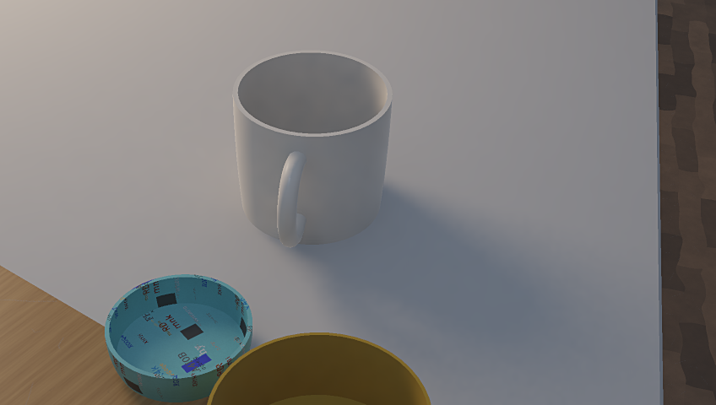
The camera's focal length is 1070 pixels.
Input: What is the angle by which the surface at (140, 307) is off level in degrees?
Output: Approximately 80 deg.
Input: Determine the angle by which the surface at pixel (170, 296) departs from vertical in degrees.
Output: Approximately 10 deg.
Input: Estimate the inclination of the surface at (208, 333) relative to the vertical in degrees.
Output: Approximately 90 deg.
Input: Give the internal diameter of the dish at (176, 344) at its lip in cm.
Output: Approximately 6.7 centimetres.
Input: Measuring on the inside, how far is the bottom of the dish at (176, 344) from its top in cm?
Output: Approximately 1.7 centimetres.
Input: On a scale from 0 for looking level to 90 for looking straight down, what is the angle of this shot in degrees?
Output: Approximately 39 deg.
